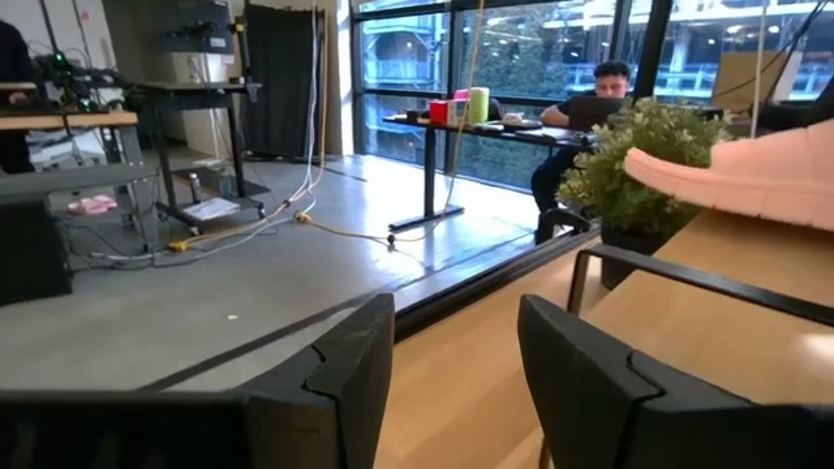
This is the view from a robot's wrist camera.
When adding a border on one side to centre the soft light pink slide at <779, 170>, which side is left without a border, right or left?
left

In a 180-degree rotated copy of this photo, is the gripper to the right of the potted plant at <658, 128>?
yes

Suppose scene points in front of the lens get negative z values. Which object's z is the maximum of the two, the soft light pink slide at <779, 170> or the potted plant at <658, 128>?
the soft light pink slide

